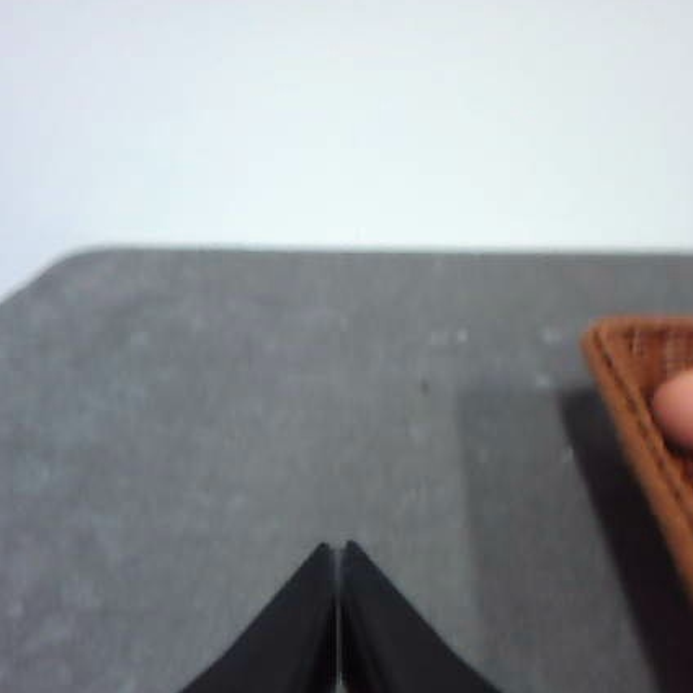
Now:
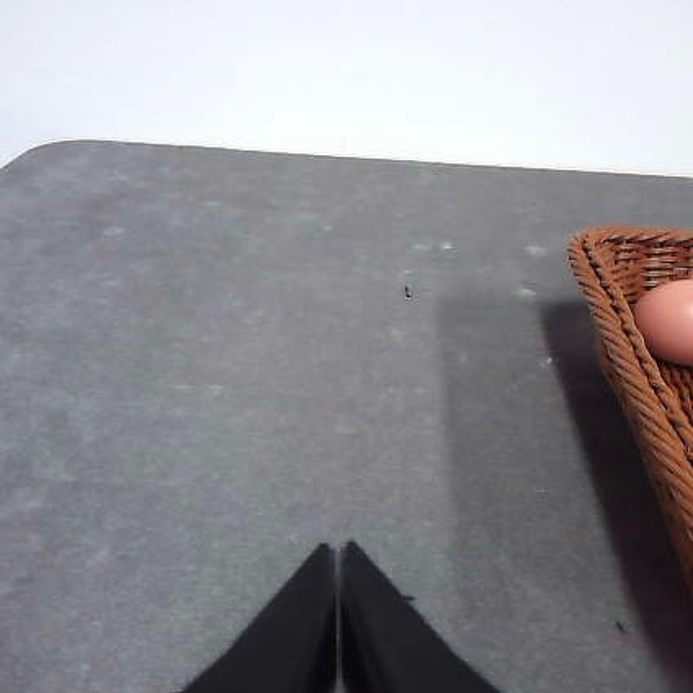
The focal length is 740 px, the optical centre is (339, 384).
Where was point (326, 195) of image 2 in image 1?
[342, 290]
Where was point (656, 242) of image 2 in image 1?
[669, 333]
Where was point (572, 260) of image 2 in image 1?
[586, 355]
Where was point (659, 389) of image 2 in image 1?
[680, 498]
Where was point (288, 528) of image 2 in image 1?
hidden
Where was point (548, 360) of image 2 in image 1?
[569, 454]
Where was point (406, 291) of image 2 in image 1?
[424, 386]
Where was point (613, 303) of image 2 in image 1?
[629, 397]
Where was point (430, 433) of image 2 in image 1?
[454, 539]
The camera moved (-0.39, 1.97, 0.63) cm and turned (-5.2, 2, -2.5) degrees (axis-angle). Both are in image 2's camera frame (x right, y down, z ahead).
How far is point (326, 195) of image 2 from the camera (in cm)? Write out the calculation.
Match in image 1: (342, 290)
Lens distortion: small
Corrected for the turn = (342, 290) rotated by (5.2, -2, 2.5) degrees = (322, 220)
Disparity in y = 220 − 195 = 25 px
Pixels from centre = 220 − 384 = -164 px
Depth = (focal length × move down − pixels from centre × move ahead) ÷ disparity = (740 × 1.97 − (-164) × 0.63) ÷ 25 = (1457.8 − (-103.32)) ÷ 25 = 1561.12 ÷ 25 = 62.4 cm
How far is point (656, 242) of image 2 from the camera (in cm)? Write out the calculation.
Match in image 1: (669, 333)
Lens distortion: small
Corrected for the turn = (669, 333) rotated by (5.2, -2, 2.5) degrees = (645, 280)
Disparity in y = 280 − 242 = 38 px
Pixels from centre = 280 − 384 = -104 px
Depth = (focal length × move down − pixels from centre × move ahead) ÷ disparity = (740 × 1.97 − (-104) × 0.63) ÷ 38 = (1457.8 − (-65.52)) ÷ 38 = 1523.32 ÷ 38 = 40.1 cm
